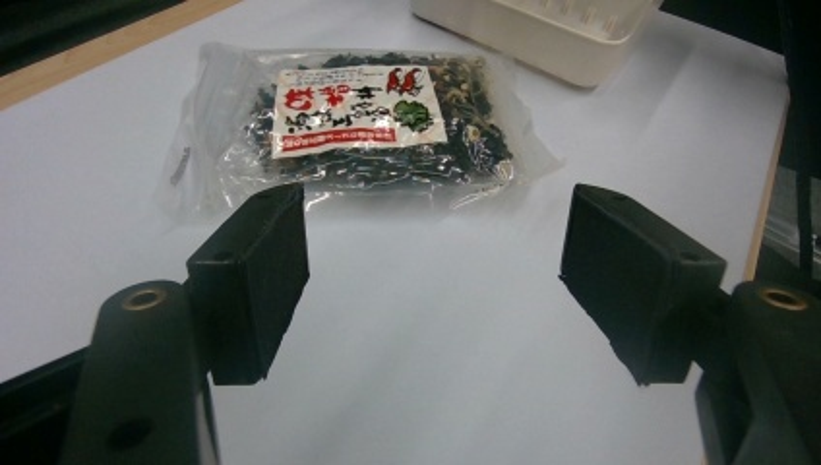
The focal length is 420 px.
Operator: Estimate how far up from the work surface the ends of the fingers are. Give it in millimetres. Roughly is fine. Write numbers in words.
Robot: one hundred forty-one millimetres
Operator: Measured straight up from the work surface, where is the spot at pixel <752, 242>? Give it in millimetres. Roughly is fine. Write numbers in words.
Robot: zero millimetres
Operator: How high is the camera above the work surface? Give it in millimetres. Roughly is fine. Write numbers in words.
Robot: two hundred twenty-five millimetres
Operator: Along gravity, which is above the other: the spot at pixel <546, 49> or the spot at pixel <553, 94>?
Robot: the spot at pixel <546, 49>
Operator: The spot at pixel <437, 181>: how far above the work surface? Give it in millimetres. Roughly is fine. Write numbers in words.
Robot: nineteen millimetres
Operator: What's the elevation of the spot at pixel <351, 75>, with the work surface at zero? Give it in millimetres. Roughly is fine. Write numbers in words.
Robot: twenty-four millimetres
